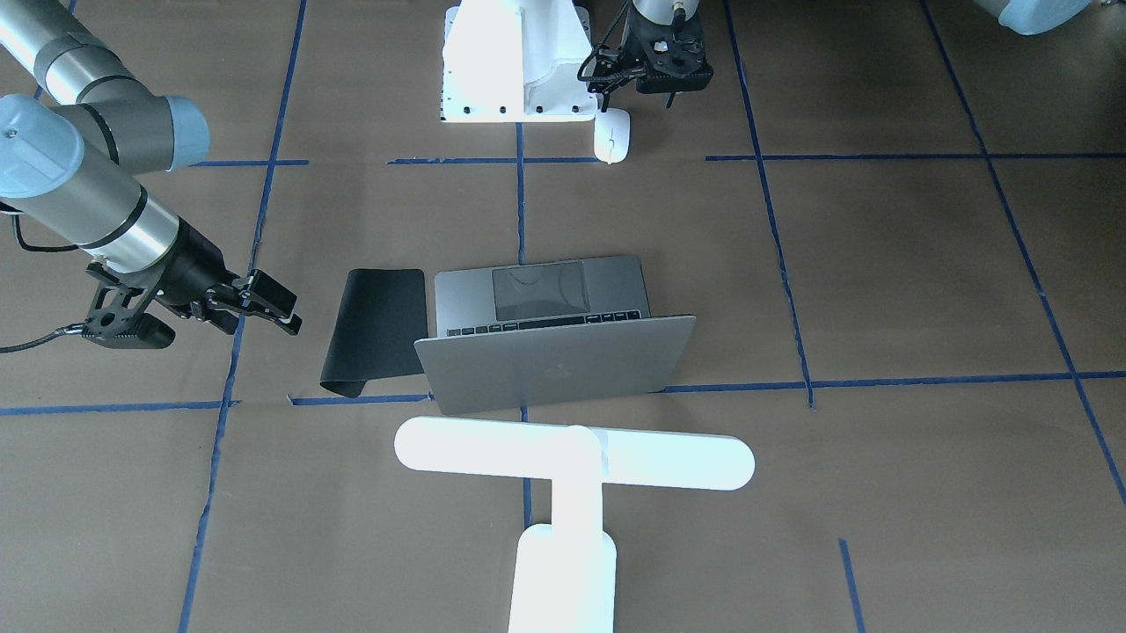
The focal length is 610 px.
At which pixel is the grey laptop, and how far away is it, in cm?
(510, 338), 64.8 cm
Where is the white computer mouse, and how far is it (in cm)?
(612, 126), 100.7 cm
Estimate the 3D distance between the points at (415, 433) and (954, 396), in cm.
77.6
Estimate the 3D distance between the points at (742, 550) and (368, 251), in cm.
67.1
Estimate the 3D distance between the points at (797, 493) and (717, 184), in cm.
49.9
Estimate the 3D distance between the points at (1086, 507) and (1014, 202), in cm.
49.4
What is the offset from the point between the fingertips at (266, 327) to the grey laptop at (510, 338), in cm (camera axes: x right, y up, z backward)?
29.8, -1.1, 7.5
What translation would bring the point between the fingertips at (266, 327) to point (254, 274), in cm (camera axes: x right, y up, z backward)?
3.8, 5.5, 10.1
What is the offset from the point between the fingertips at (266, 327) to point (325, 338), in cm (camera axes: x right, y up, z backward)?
1.8, -1.7, -13.1
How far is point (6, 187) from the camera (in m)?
0.458
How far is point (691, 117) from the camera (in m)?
1.058
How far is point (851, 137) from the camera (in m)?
1.057
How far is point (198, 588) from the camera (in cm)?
72.3
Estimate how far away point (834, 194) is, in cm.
100.3
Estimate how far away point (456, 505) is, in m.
0.774
